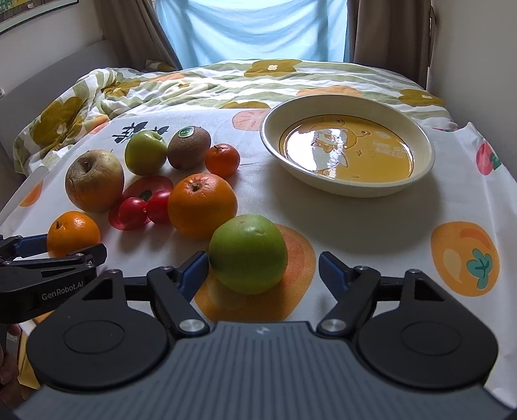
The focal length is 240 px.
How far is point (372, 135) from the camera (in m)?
0.278
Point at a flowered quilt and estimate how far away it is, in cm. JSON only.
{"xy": [106, 94], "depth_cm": 98.8}
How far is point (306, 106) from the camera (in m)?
0.311
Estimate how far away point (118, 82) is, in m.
1.152
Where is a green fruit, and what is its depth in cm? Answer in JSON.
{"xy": [246, 250], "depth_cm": 14.0}
